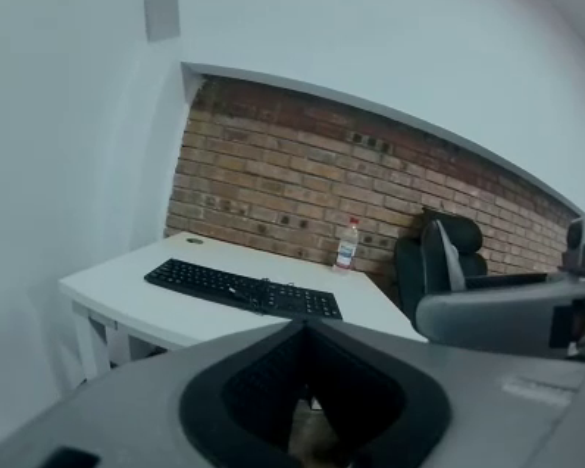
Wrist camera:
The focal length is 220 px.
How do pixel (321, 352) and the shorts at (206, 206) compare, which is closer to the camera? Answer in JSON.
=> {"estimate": null}
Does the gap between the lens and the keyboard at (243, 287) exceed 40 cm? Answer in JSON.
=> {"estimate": true}
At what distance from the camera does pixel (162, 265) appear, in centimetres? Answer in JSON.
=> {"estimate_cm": 49.9}
